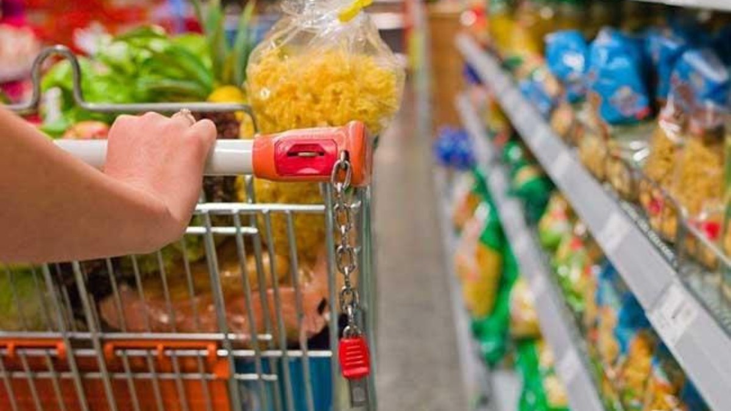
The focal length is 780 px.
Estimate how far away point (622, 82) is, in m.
1.363
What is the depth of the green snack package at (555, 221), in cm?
180.4
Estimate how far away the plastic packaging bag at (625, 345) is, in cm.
120.9
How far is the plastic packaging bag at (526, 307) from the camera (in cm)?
194.3
